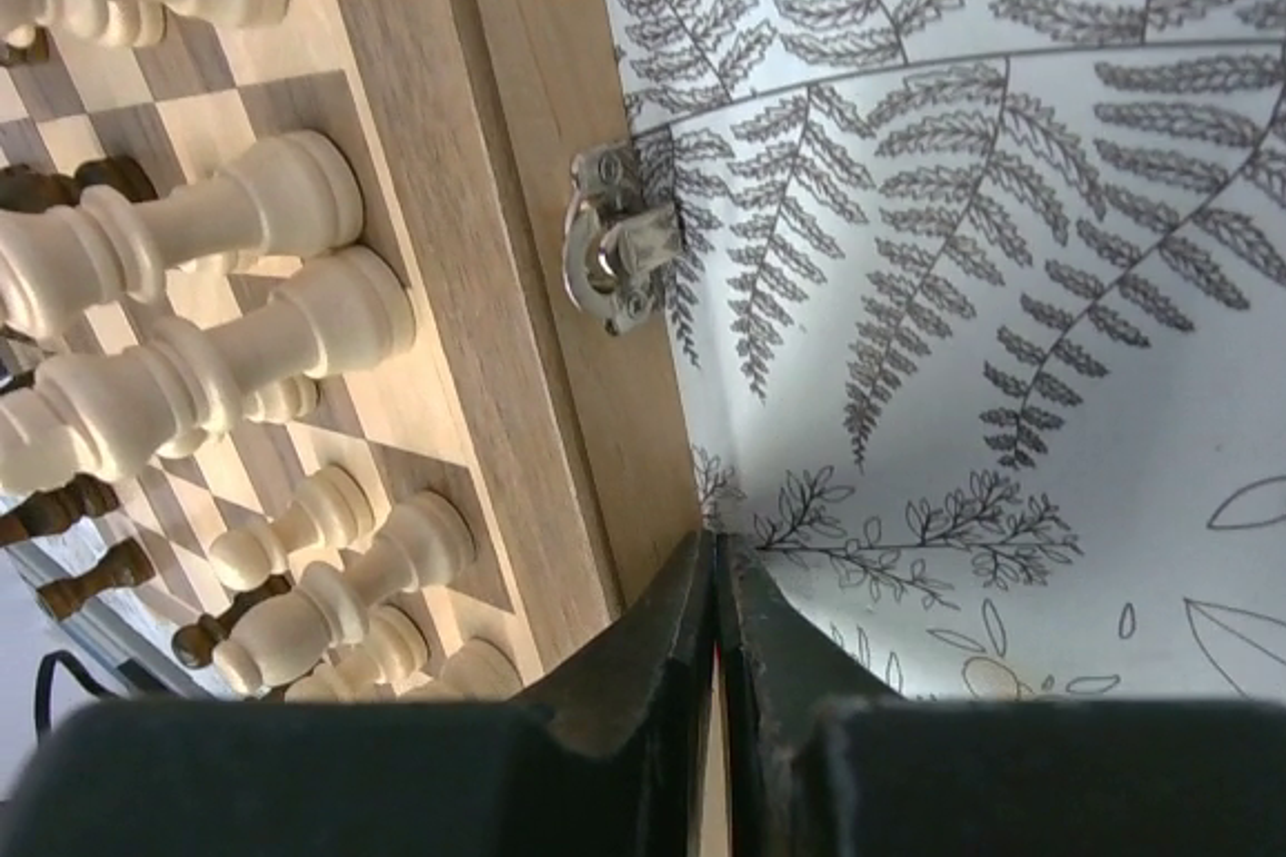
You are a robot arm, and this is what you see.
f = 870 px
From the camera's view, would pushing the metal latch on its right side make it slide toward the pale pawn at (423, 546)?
yes

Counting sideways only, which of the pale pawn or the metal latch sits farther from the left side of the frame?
the metal latch

